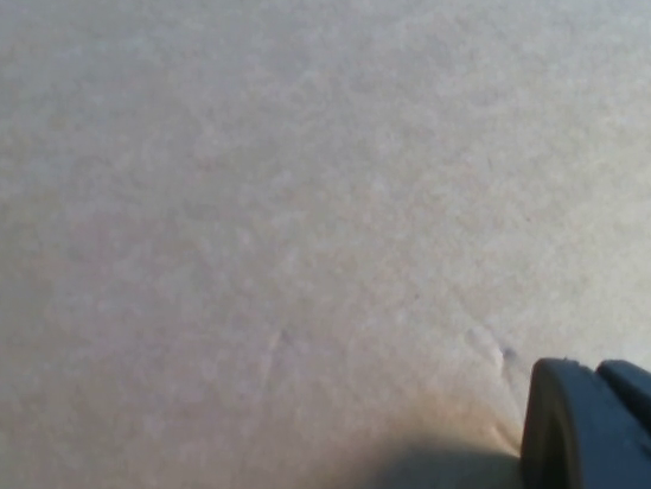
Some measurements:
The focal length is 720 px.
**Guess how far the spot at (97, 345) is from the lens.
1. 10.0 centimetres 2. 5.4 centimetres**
1

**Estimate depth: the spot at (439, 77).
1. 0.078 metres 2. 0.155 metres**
2

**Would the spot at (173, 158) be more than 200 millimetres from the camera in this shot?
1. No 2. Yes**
1

